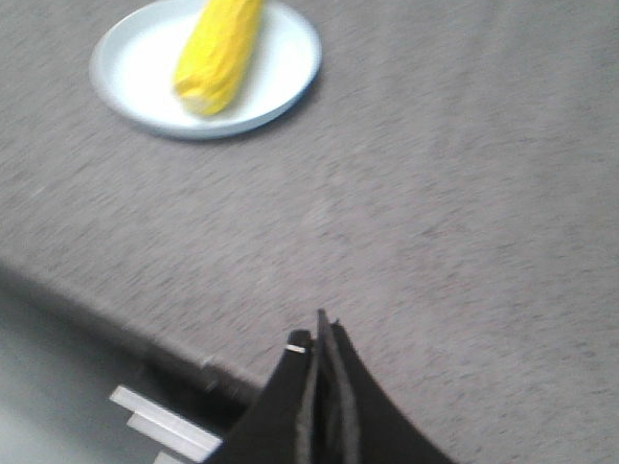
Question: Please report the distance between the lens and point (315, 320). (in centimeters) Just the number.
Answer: 31.6

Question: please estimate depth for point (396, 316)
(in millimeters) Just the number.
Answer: 320

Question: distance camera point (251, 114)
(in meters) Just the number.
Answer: 0.419

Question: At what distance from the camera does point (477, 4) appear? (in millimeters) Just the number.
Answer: 549

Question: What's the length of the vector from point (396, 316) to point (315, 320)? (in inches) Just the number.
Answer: 2.0

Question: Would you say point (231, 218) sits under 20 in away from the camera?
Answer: yes

